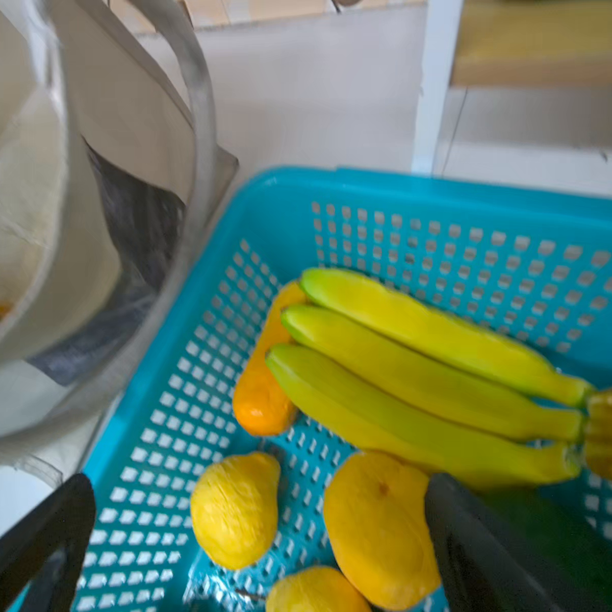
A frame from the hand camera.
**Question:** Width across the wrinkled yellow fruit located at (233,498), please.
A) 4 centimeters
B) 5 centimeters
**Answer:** B) 5 centimeters

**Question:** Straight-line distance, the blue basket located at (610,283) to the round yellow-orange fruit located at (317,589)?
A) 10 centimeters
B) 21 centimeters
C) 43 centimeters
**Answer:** B) 21 centimeters

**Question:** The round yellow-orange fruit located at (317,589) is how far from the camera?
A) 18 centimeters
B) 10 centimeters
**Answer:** A) 18 centimeters

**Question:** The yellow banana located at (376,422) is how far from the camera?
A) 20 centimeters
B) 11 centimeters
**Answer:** A) 20 centimeters

